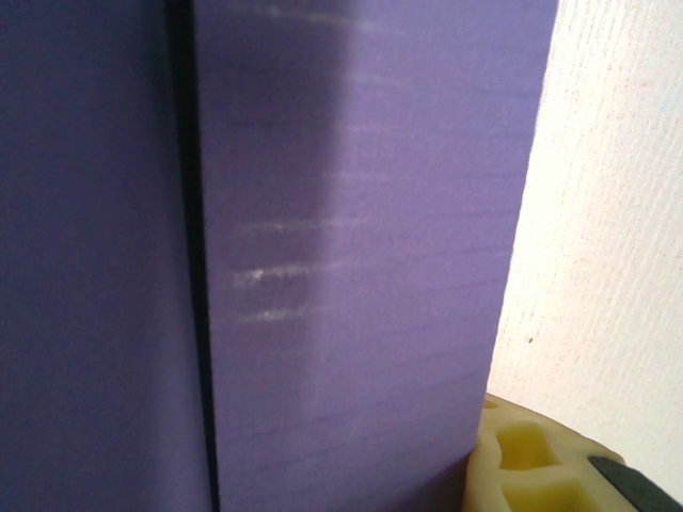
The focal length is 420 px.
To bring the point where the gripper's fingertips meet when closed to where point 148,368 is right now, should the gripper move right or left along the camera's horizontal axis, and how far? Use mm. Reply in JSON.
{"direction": "left", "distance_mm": 23}

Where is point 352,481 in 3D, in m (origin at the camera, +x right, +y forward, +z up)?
(0.002, 0.060, -0.032)

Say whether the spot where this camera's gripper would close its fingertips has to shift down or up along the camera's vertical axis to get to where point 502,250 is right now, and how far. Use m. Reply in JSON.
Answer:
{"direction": "up", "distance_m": 0.035}

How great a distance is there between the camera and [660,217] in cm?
16.2

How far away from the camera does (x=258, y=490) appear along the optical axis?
0.176 feet

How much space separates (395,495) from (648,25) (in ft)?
0.553

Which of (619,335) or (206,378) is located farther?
(619,335)

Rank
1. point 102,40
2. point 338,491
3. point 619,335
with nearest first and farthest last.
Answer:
point 102,40 → point 338,491 → point 619,335

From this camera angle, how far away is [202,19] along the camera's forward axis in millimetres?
39

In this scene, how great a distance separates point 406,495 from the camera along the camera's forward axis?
64mm

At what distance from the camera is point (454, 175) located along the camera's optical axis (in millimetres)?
56

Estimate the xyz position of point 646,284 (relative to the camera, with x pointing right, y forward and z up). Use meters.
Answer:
(0.127, 0.170, -0.012)

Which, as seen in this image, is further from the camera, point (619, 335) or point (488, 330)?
point (619, 335)

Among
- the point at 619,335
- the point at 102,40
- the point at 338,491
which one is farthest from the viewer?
the point at 619,335

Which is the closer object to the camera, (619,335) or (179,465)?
(179,465)

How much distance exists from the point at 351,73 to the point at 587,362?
0.184 meters

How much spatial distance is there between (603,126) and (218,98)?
157 millimetres

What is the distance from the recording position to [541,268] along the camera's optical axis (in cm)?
16.5

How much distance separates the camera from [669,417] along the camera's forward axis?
0.191 metres

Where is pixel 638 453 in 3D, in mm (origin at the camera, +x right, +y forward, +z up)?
(143, 197, -94)

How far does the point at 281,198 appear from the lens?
0.151ft

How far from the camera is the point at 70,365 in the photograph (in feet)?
0.141

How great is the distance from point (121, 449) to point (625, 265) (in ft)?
0.610

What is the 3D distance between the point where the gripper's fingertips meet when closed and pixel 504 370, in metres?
0.111

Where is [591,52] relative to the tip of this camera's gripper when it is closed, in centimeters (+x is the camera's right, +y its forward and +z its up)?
(8.5, 4.9, 10.4)

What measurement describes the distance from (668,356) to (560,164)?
0.341 feet

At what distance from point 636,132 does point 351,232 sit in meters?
0.153
